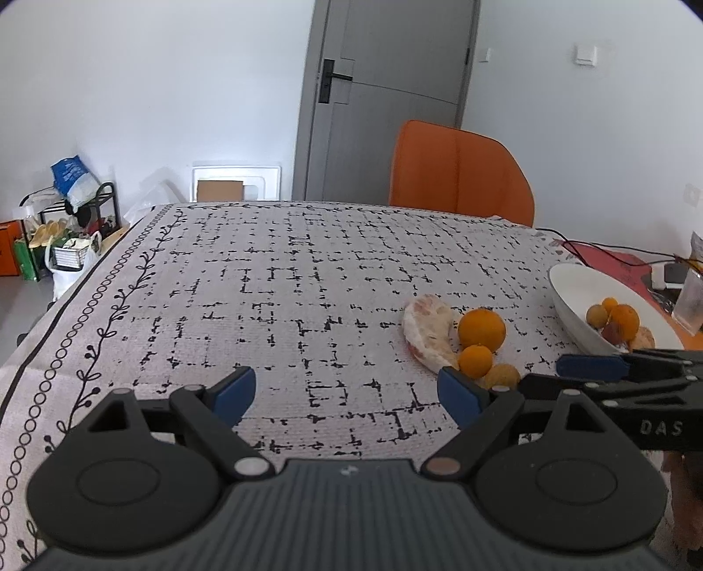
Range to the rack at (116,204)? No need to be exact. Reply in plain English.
143 centimetres from the camera.

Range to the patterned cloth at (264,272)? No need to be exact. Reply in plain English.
30 centimetres from the camera.

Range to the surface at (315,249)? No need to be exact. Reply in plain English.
35 centimetres from the camera.

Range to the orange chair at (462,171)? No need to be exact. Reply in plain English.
81 centimetres from the camera.

